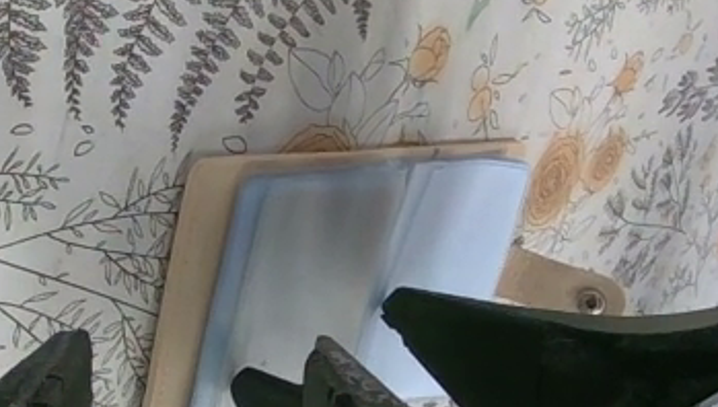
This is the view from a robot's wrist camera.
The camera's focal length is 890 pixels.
- the spot at [147, 301] z-depth (inches): 9
- distance the spot at [548, 356] to the spot at [147, 301] (inches): 5
- nearer the camera, the spot at [9, 231] or the spot at [548, 356]: spot at [9, 231]
